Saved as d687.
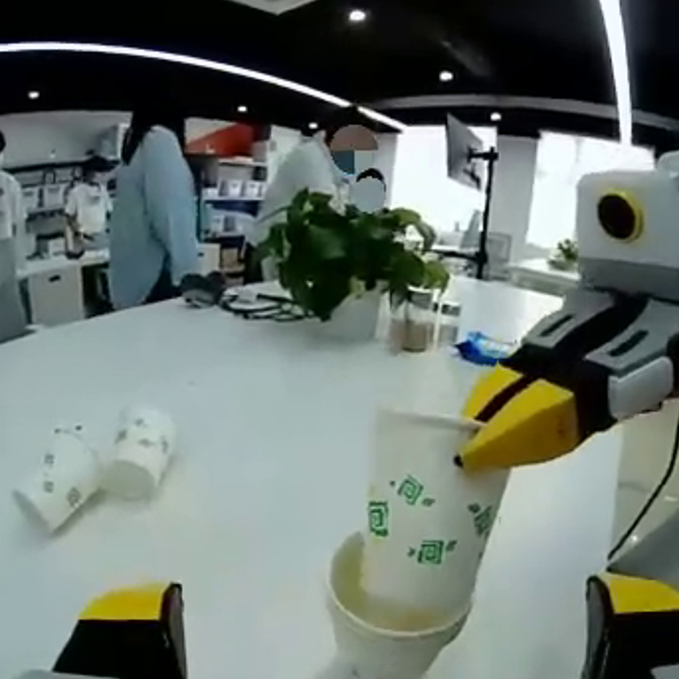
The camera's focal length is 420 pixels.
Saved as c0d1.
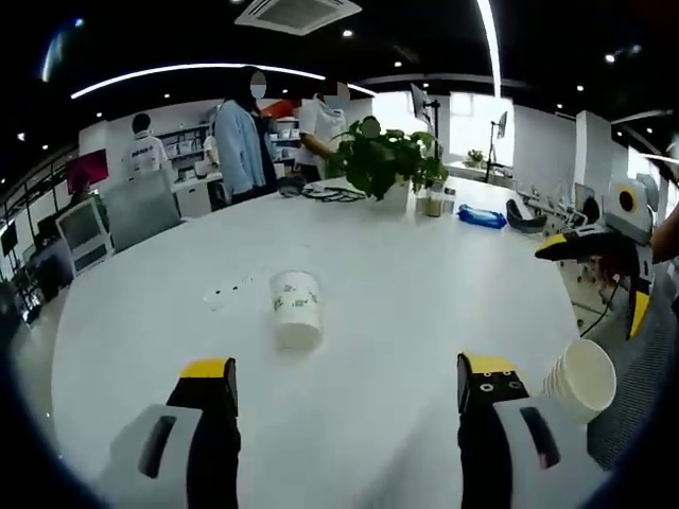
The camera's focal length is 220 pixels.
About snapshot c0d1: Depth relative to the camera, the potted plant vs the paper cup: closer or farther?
Farther.
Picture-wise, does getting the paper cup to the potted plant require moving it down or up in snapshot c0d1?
Up.
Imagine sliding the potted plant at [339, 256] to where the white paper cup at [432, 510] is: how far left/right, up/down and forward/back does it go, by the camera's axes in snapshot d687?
Right by 9.7 cm, down by 28.8 cm and back by 55.6 cm.
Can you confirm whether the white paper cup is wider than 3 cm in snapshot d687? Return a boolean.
True
